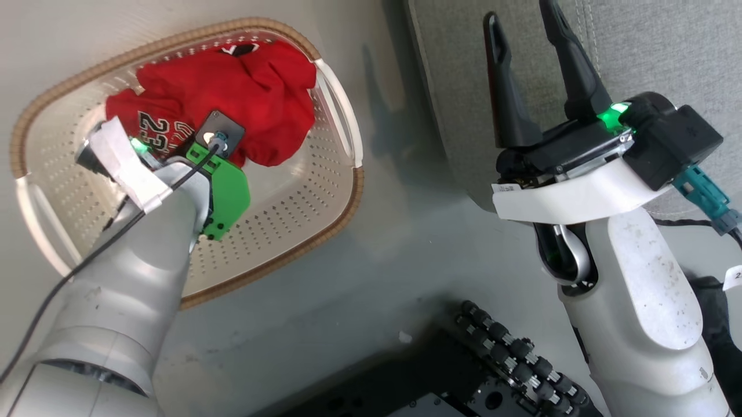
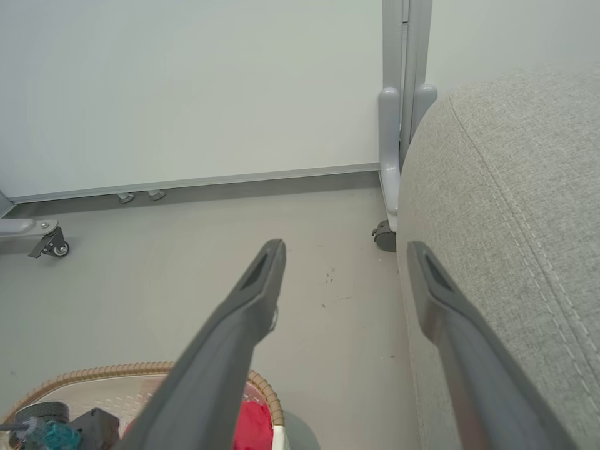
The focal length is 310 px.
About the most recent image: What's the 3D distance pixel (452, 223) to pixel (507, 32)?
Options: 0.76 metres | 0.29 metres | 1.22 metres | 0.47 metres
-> 0.47 metres
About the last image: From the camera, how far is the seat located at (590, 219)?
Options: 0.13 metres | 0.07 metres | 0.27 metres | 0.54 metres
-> 0.13 metres
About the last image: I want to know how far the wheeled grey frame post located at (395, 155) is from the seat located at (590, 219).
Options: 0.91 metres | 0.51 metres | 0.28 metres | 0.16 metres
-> 0.51 metres
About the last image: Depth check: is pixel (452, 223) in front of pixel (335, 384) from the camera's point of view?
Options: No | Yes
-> Yes
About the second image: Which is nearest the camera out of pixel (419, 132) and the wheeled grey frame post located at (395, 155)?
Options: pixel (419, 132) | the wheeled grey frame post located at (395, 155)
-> pixel (419, 132)
